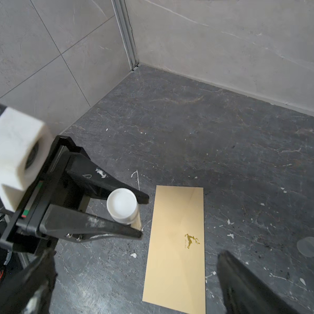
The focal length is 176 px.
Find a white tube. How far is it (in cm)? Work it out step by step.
Location: (122, 204)
Edge pixels: (108, 211), (138, 208)
Size in pixels = √((138 − 108)² + (211 − 208)²) = 30 px
Real size ≈ 2.4 cm
Depth = focal length × real size / size in pixels = 176 × 2.4 / 30 = 14.1 cm
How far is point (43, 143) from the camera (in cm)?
11.2
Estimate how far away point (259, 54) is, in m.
0.454
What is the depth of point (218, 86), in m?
0.570
